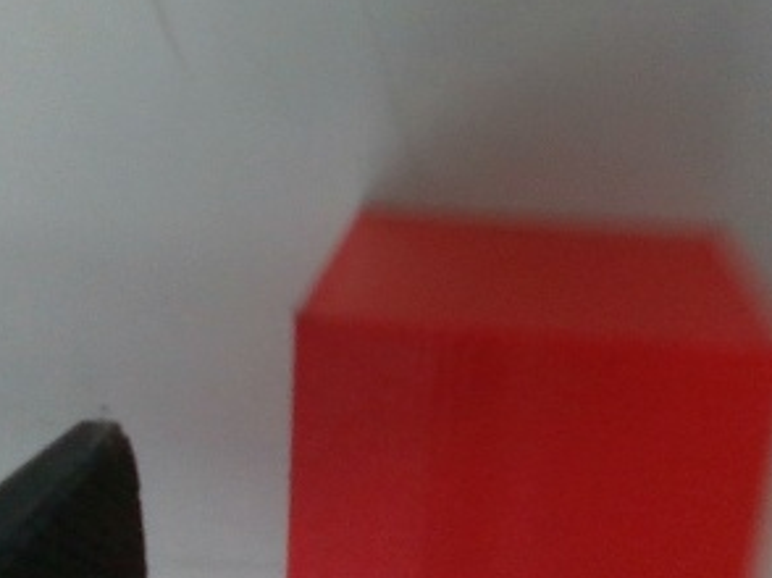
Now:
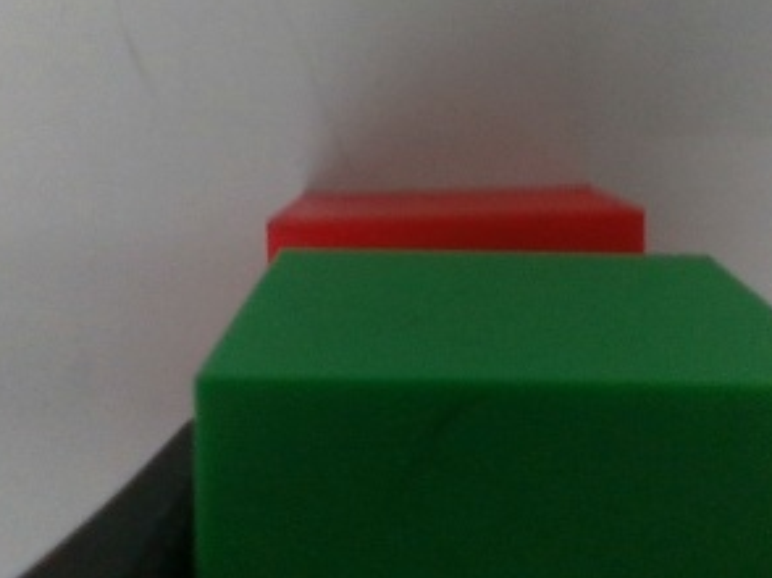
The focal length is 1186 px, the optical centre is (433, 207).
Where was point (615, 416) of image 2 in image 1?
moved
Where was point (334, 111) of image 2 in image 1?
[407, 109]
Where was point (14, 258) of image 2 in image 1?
[14, 251]
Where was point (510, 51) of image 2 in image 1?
[633, 52]
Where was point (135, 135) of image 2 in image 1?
[163, 118]
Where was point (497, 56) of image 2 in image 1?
[616, 57]
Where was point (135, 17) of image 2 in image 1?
out of view
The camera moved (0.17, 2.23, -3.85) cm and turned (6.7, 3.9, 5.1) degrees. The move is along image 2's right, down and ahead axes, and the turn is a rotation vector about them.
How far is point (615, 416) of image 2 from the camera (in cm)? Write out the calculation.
In image 1: it moved, so can't triangulate
Estimated depth ≈ 9.6 cm
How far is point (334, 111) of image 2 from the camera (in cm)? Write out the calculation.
In image 1: (407, 109)
Lens distortion: small
Without the rotation = (407, 109) rotated by (-6.7, -3.9, -5.1) degrees = (324, 254)
Parallax in y = 254 - 111 = 143 px
Pixels from centre = 254 - 207 = 47 px
Depth = (focal length * move down - pixels from centre * move ahead) / parallax = (1186 * 2.23 - 47 * (-3.85)) / 143 = (2644.78 - (-180.95)) / 143 = 2825.73 / 143 = 19.8 cm
